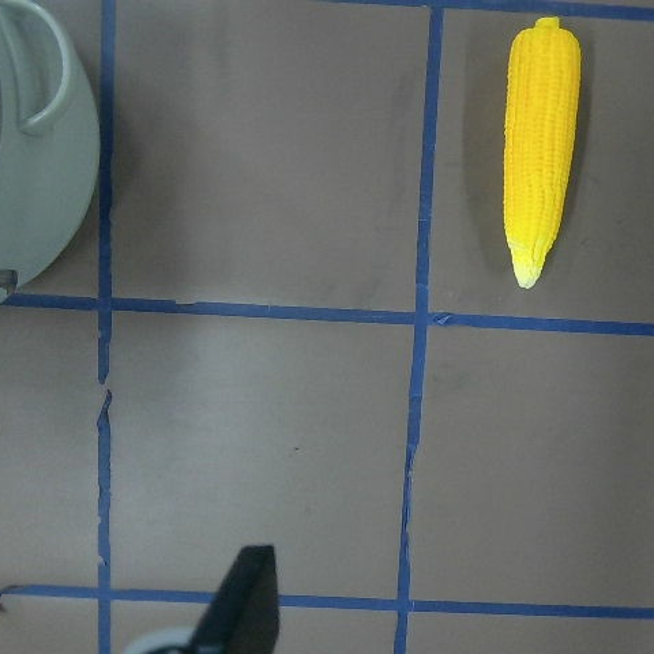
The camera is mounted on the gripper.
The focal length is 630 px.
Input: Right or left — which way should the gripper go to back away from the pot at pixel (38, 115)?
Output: right
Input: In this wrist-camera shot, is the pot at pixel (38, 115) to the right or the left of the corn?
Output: left
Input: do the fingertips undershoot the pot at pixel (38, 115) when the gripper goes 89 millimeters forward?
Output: Yes.
